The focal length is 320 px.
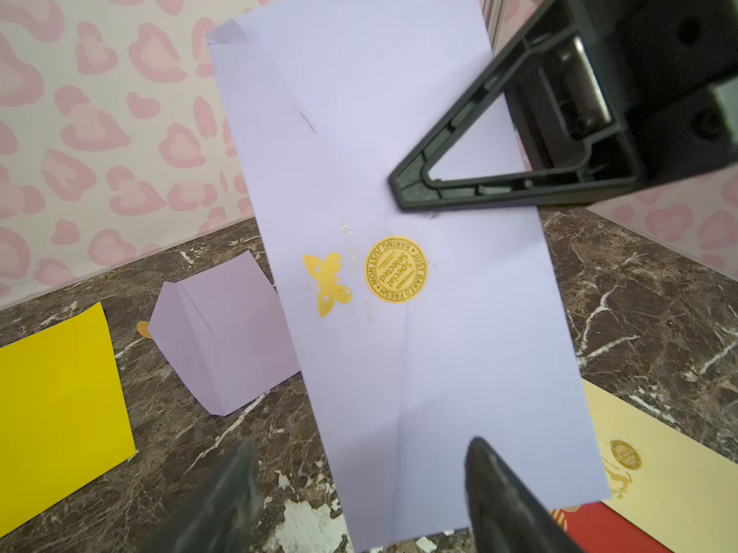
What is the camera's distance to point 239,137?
0.429ft

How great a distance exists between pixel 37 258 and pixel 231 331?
12.23 inches

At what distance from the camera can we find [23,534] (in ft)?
0.826

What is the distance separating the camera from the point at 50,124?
376 millimetres

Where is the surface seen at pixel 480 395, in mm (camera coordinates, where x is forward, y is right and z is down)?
(130, 44, 44)

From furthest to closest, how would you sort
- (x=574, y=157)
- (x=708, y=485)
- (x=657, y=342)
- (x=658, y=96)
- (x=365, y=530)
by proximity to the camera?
(x=657, y=342) > (x=708, y=485) > (x=365, y=530) > (x=574, y=157) > (x=658, y=96)

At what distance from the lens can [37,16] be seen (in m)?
0.328

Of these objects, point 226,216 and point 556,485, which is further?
point 226,216

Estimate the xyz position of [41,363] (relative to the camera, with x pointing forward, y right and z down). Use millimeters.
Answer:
(354, -374, 93)

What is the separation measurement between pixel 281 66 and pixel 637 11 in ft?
0.385

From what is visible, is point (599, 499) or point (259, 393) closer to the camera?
point (599, 499)

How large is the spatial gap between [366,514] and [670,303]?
1.696ft

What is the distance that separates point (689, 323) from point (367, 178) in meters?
0.512

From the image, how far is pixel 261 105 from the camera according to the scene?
130 mm

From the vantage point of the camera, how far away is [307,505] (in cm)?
27.3

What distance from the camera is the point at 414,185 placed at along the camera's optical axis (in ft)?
0.410

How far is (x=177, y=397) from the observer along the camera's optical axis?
1.096ft

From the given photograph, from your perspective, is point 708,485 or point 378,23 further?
point 708,485

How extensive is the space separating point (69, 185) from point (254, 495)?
52.1 cm

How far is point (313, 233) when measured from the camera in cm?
13.1

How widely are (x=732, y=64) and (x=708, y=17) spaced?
12mm

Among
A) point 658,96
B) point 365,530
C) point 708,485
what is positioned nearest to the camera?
point 658,96

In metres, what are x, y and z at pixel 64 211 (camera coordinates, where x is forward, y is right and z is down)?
(0.426, -0.420, -0.084)
